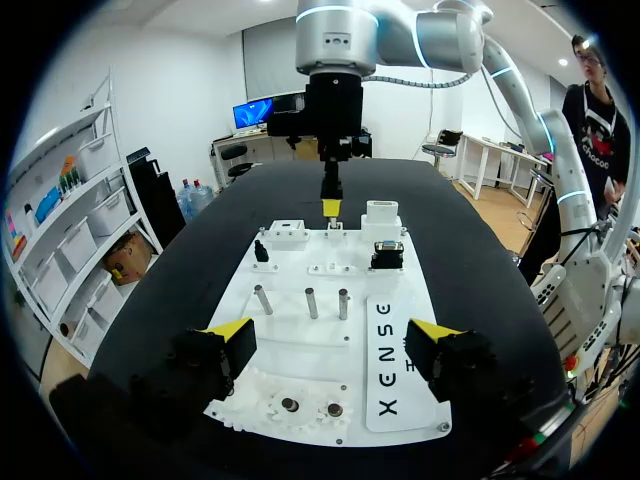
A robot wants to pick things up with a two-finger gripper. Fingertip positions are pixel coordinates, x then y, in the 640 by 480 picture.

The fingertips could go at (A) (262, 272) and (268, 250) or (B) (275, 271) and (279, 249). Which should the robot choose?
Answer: A

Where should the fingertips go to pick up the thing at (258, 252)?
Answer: [[256, 275], [269, 247]]

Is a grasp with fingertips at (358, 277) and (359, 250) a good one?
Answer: No

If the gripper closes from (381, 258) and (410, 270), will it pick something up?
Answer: No

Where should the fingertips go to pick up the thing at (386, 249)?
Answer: [[357, 260], [409, 259]]

